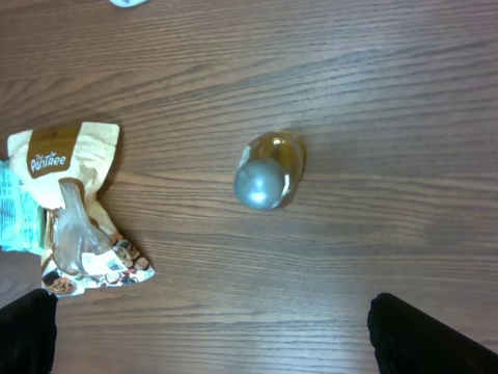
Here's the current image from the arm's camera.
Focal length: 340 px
Wiping the photo from its right edge toward its left edge, which gets reached sooner, the grey cap at (259,182) or the small teal packet at (20,213)?
A. the grey cap
B. the small teal packet
A.
Which edge of the image, right or left, should be trimmed inward to remove the grey cap at (259,182) while keeping the small teal packet at (20,213)?
A. left
B. right
B.
